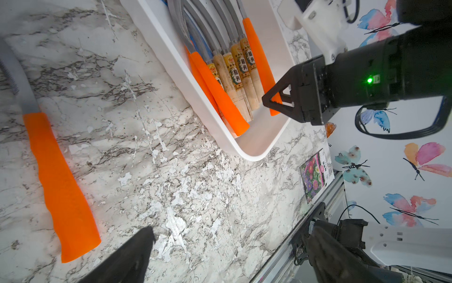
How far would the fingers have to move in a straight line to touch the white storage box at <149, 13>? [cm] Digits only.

21.5

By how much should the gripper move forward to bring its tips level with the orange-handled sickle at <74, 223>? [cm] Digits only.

5.0

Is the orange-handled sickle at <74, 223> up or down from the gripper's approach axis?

down

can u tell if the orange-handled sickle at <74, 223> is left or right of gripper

left

